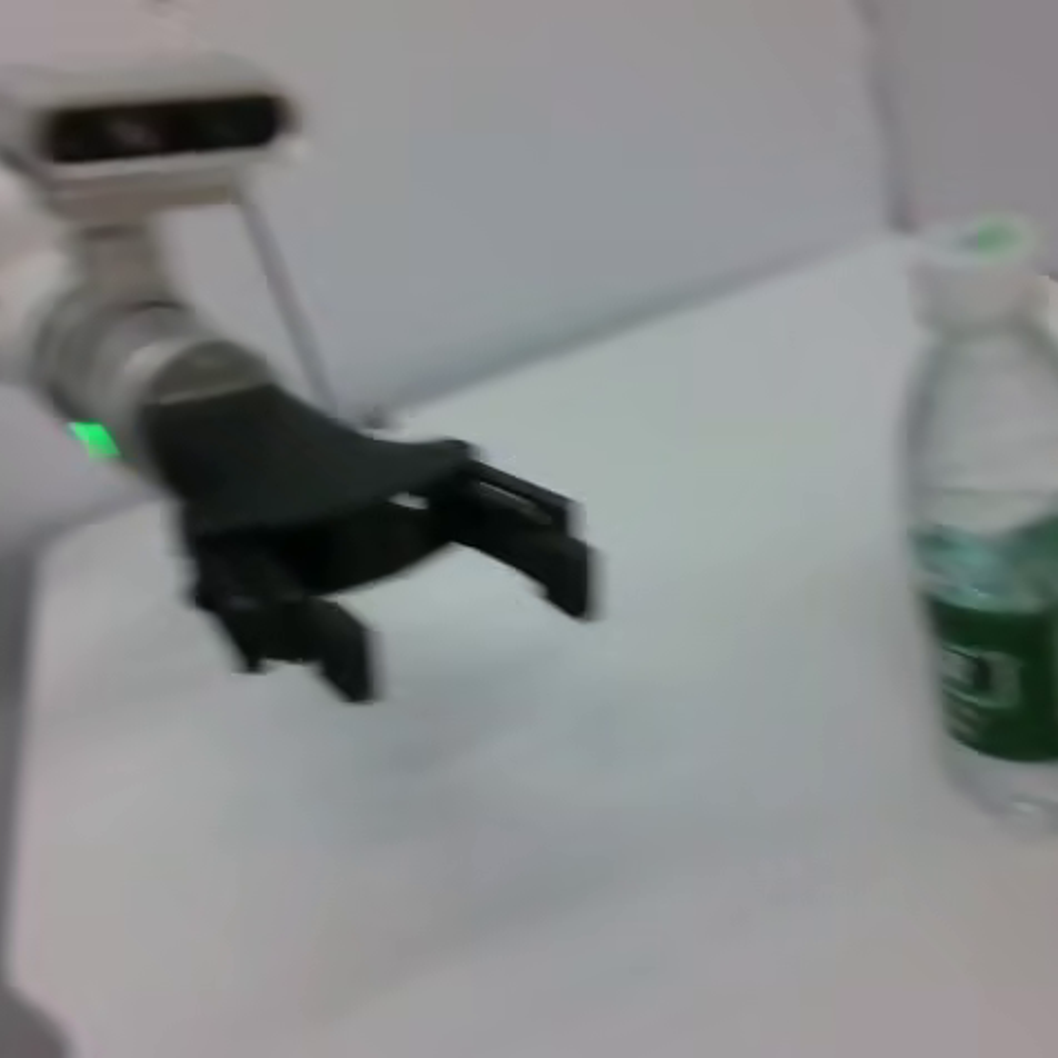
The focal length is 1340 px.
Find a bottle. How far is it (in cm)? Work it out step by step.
Pixel: (1005, 572)
Edge pixels: (987, 218), (1045, 826)
Apparent span = sqrt((1045 - 987)**2 + (826 - 218)**2) = 611 px
Real span ~ 18.5 cm
Distance = focal length * real span / apparent span = 1340 * 18.5 / 611 = 40.6 cm
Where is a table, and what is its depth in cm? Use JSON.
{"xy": [683, 879], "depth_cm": 43.1}
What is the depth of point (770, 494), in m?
0.642
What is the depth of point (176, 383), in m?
0.422
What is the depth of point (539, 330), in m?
0.884
